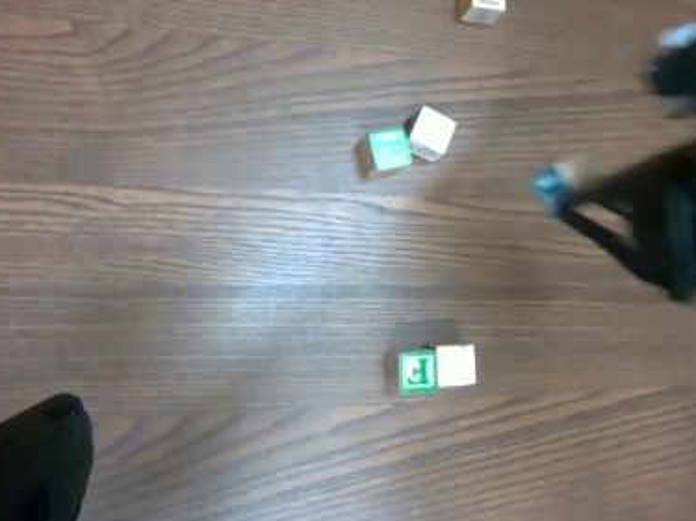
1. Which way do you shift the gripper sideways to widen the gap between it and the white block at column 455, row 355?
left
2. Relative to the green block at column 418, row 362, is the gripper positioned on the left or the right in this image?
left
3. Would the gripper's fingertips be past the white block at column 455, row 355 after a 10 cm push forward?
no
